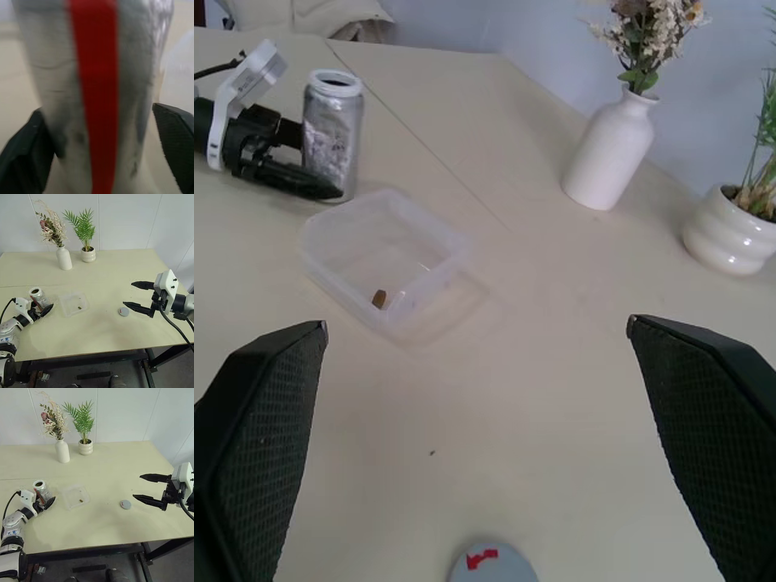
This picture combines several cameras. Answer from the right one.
Looking at this photo, what's the depth of the box near column 380, row 260?

~412 mm

If I'm looking through this camera, how far away is the spot at pixel column 382, row 246?

~425 mm

the camera and the spot at pixel column 393, row 265 more than 180 mm apart?

Yes

Depth of the spot at pixel column 221, row 180 from the viewer?

~423 mm

closer one? the spot at pixel column 522, row 271 / the spot at pixel column 759, row 209

The spot at pixel column 522, row 271

